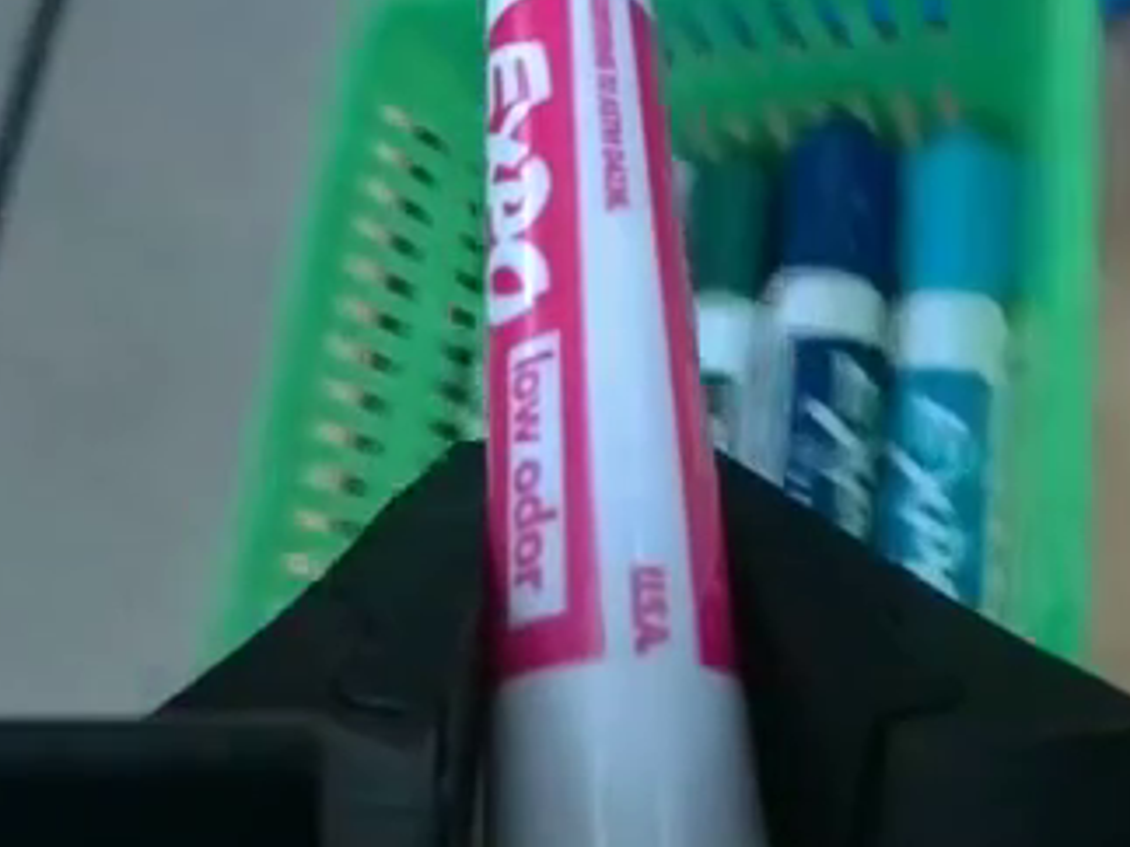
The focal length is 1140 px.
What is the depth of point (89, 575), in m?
1.40
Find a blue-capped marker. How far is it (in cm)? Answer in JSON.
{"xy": [960, 176], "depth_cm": 16.9}
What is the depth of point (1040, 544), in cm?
12.1
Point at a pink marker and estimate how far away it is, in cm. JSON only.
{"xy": [627, 817], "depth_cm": 6.8}
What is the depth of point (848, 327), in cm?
17.1
